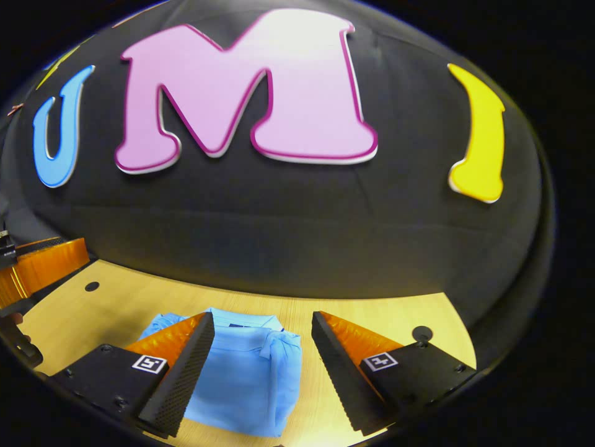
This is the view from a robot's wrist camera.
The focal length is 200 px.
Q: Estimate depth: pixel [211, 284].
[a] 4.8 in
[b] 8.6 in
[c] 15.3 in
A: [c] 15.3 in
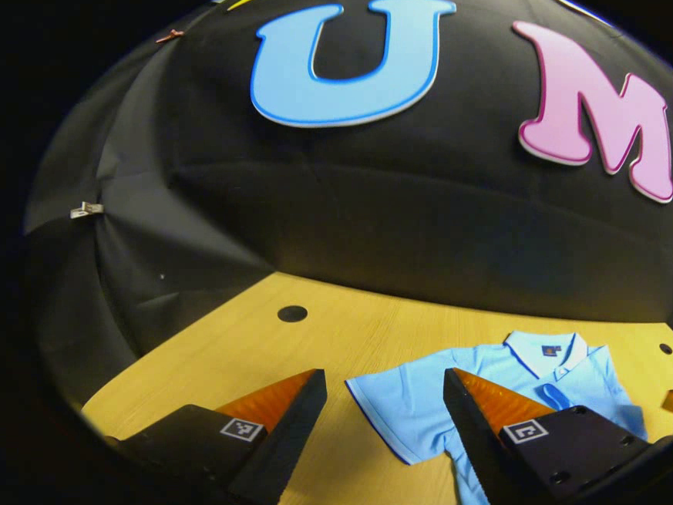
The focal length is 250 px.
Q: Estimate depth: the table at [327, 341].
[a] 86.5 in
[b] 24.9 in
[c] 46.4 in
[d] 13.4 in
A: [d] 13.4 in
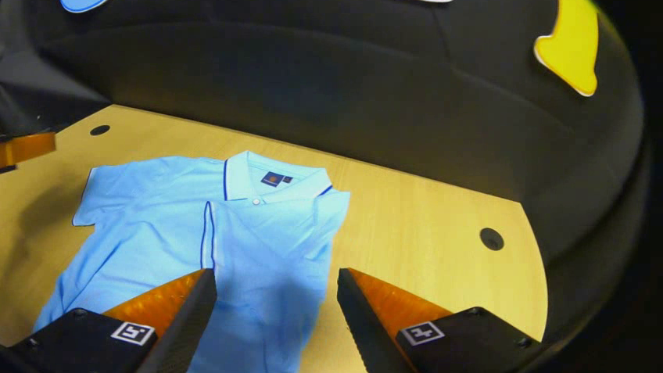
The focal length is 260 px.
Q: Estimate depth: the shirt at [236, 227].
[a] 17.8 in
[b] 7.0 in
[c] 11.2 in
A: [c] 11.2 in
